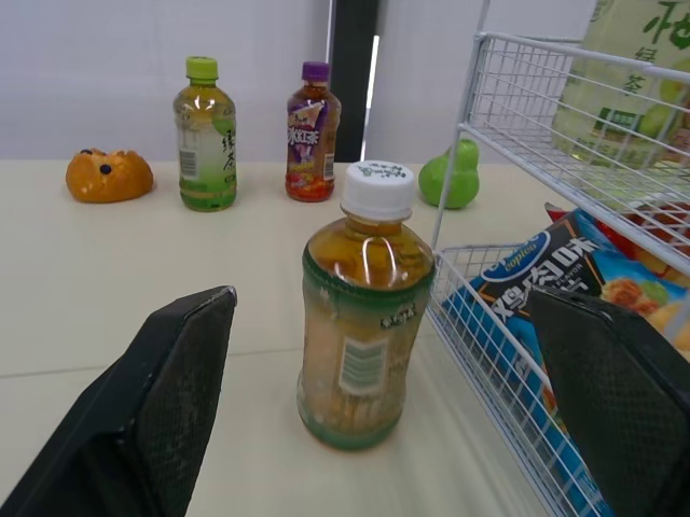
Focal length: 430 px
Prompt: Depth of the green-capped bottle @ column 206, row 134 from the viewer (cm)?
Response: approx. 43.1 centimetres

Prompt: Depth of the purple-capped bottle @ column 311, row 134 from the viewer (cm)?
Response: approx. 47.6 centimetres

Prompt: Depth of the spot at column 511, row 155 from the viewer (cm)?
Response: approx. 22.8 centimetres

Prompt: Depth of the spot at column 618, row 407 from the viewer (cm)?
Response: approx. 7.0 centimetres

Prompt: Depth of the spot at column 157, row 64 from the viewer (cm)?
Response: approx. 65.4 centimetres

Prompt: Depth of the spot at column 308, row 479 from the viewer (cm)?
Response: approx. 22.3 centimetres

